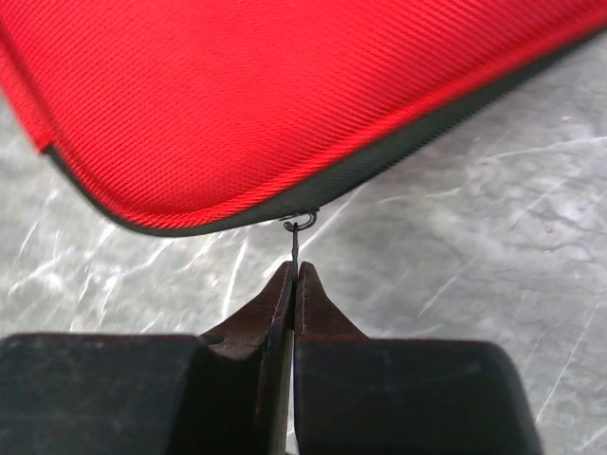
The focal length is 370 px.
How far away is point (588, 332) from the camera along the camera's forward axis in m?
0.219

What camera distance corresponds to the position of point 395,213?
208 mm

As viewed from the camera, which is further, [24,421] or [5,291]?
[5,291]

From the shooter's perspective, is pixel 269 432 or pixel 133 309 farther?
pixel 133 309

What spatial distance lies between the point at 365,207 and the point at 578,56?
13.4 cm

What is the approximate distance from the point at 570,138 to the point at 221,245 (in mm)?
201

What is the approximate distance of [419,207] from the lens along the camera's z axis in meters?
0.207

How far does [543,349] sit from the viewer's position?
0.222m

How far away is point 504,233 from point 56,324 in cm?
27.0

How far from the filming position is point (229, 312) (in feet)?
0.725

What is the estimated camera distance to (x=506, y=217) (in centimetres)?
20.8

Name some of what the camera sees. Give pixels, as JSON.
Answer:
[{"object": "kit", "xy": [285, 95]}]

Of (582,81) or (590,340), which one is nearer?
(582,81)

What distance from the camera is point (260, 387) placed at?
0.170ft

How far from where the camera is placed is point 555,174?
7.99 inches

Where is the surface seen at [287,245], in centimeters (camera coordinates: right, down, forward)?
(-1.3, 1.1, 21.3)

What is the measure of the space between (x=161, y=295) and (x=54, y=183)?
0.087m

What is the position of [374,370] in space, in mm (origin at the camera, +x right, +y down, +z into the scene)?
(5, 12, 32)
